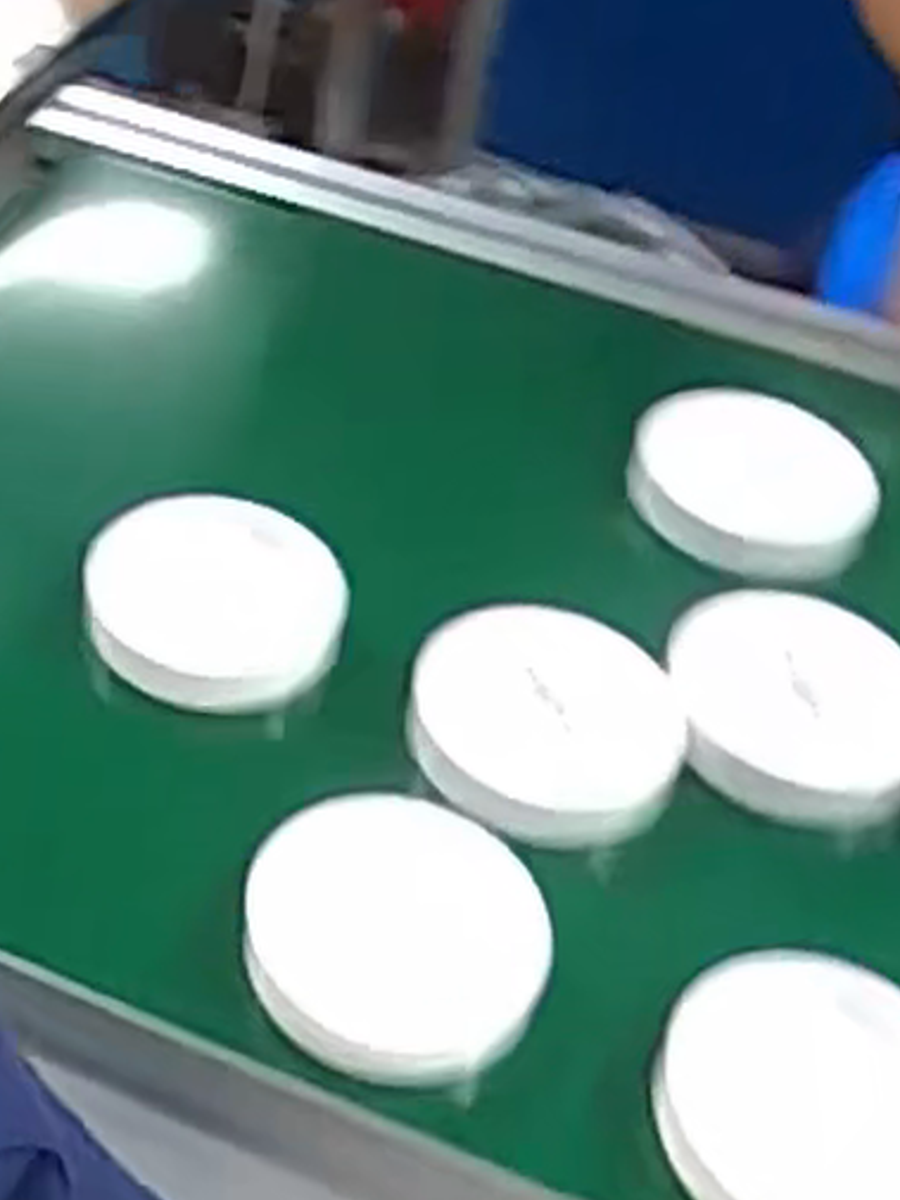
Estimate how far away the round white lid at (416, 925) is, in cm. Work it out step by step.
Opposite edges: (242, 942), (554, 942)
Actual size ~ 8.3 cm
Size in the image = 554 - 242 = 312 px
Focal length ~ 1800 px
Distance from the camera = focal length * actual size / size in the image = 1800 * 8.3 / 312 = 47.9 cm
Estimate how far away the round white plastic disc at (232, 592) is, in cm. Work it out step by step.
Opposite edges: (81, 605), (349, 605)
Actual size ~ 8.5 cm
Size in the image = 349 - 81 = 268 px
Distance from the camera = focal length * actual size / size in the image = 1800 * 8.5 / 268 = 57.1 cm
